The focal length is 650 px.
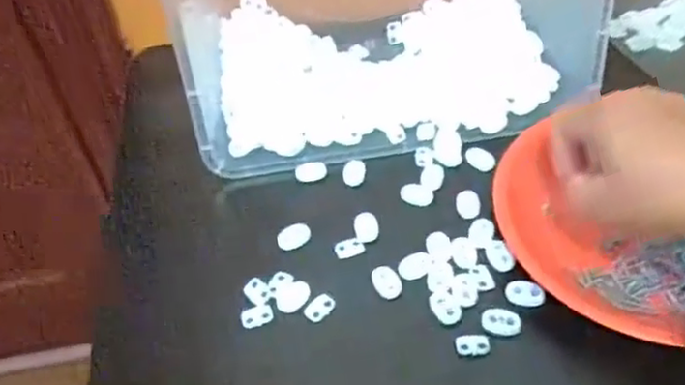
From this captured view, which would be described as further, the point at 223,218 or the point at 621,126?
the point at 223,218

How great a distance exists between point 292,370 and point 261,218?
0.114m

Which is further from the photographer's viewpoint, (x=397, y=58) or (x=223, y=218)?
(x=397, y=58)

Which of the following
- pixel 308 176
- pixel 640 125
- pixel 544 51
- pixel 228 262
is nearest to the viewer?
pixel 640 125

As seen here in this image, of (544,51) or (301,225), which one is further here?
(544,51)

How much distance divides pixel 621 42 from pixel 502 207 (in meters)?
0.245

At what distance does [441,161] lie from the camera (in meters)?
0.482

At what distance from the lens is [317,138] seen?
0.494 m

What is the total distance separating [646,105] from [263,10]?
316 millimetres

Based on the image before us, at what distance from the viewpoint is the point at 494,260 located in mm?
416

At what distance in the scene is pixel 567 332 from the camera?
37.5 centimetres

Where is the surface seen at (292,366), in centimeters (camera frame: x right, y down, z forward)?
(-3.0, 10.4, 39.1)

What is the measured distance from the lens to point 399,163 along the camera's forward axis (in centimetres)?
48.2

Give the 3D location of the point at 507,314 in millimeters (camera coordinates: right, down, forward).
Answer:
(98, 73, 388)

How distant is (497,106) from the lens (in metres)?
0.499

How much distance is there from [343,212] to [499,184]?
108 millimetres

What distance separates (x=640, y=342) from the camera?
35.5 cm

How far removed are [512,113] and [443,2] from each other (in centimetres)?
13.5

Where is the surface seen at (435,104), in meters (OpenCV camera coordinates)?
(0.072, -0.068, 0.507)

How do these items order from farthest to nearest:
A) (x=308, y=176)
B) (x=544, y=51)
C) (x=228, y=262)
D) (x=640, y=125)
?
(x=544, y=51) → (x=308, y=176) → (x=228, y=262) → (x=640, y=125)

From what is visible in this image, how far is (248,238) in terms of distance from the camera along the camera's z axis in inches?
17.53

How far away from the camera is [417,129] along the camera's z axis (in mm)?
494

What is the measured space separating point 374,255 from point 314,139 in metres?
0.113
